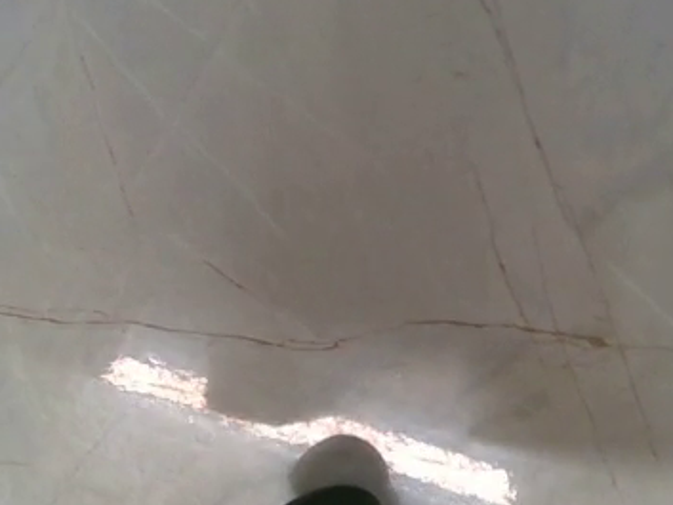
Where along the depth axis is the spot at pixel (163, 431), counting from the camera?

12 centimeters

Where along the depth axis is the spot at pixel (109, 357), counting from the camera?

11 centimeters

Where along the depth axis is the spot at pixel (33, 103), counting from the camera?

10 centimeters

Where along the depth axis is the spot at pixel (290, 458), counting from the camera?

11 centimeters

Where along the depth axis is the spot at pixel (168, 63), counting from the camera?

10 centimeters

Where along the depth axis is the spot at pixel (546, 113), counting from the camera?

10 centimeters

